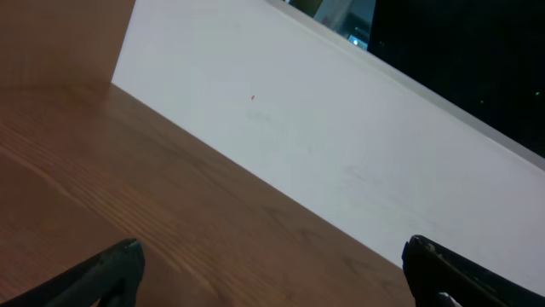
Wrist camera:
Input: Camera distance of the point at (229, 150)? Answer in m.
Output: 0.696 m
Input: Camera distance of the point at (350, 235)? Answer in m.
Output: 0.688 m
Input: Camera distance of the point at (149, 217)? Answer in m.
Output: 0.424 m
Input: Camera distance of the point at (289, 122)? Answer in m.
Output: 0.638 m
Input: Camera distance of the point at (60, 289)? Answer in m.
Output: 0.060 m
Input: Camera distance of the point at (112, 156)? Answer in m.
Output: 0.496 m
